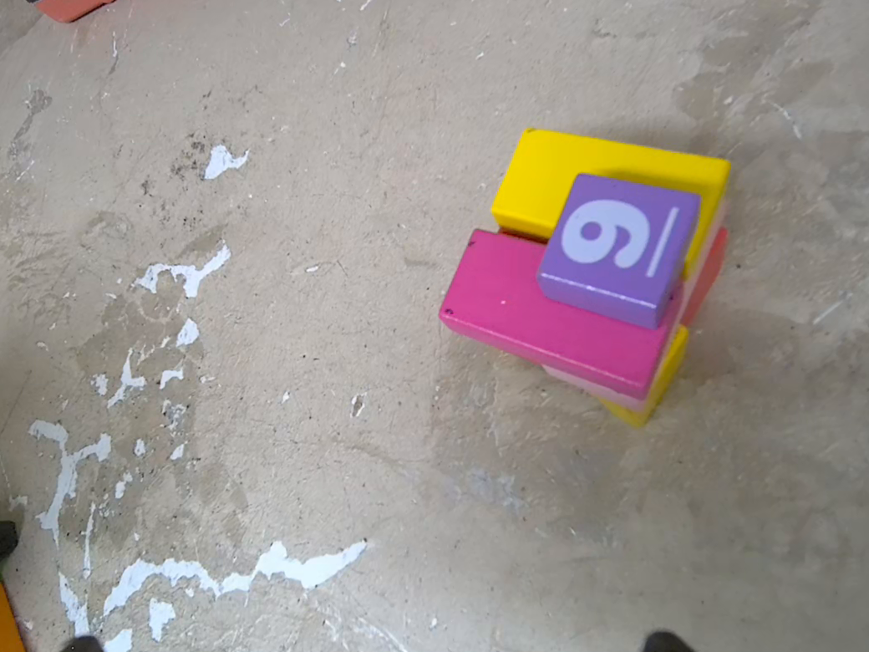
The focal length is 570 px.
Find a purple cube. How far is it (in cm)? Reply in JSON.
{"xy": [623, 233], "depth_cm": 13.8}
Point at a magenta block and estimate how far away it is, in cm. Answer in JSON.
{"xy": [500, 310], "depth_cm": 16.3}
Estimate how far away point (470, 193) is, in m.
0.25
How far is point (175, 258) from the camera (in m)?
0.32
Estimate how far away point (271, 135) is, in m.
0.31
